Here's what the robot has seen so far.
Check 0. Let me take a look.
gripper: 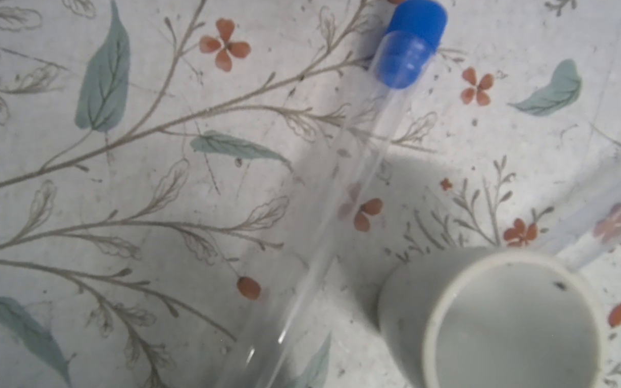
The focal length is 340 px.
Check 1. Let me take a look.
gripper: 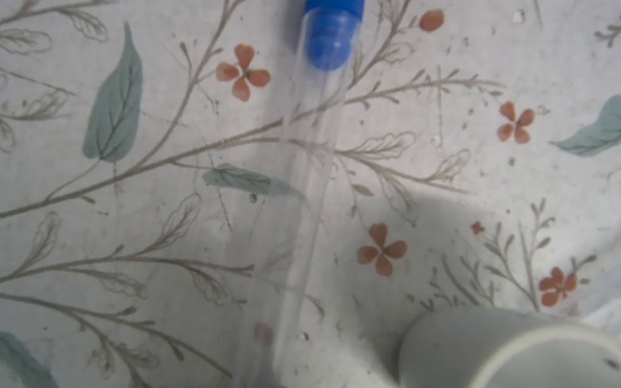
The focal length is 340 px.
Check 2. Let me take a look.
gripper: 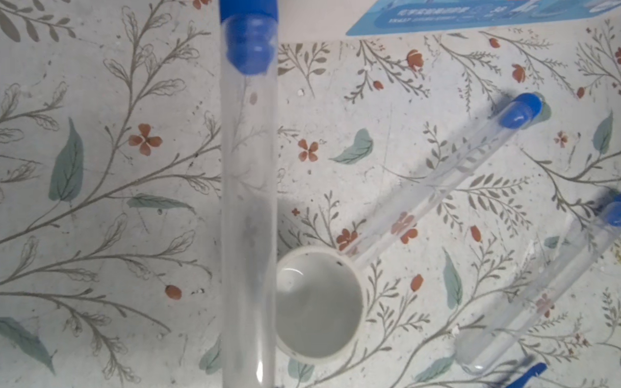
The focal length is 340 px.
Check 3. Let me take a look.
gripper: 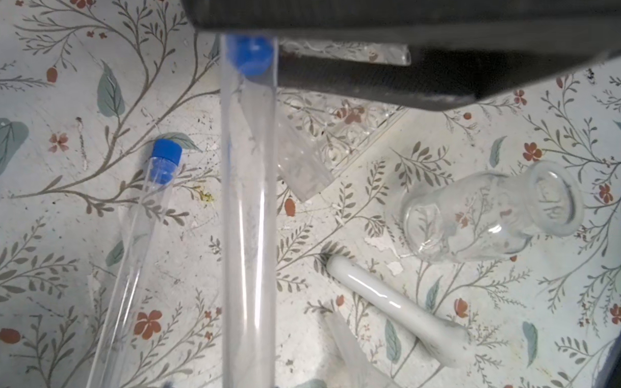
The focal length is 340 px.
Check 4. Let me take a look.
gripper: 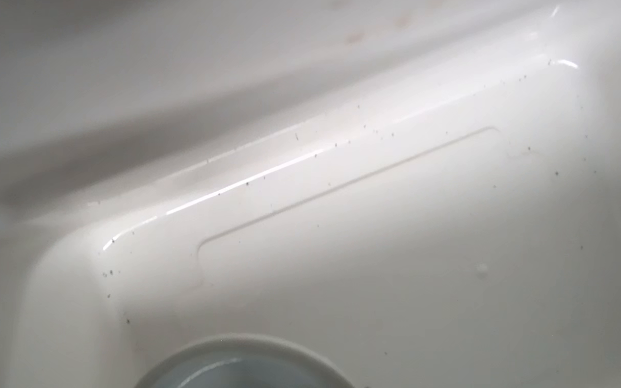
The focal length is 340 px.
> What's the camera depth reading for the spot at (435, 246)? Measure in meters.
around 0.20 metres
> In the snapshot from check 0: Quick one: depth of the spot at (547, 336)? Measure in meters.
around 0.10 metres
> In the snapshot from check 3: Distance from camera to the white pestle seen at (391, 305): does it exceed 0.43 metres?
no
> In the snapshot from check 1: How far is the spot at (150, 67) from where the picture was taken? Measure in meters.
around 0.09 metres
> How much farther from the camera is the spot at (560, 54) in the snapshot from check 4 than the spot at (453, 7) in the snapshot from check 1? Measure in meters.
0.10 metres
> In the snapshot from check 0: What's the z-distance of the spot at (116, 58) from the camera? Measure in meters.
around 0.09 metres
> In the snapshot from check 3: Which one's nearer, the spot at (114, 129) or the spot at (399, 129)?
the spot at (114, 129)
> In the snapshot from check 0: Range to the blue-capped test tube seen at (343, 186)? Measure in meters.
around 0.11 metres
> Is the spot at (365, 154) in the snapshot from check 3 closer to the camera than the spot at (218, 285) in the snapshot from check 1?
no
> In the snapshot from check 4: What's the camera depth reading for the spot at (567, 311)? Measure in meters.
around 0.22 metres
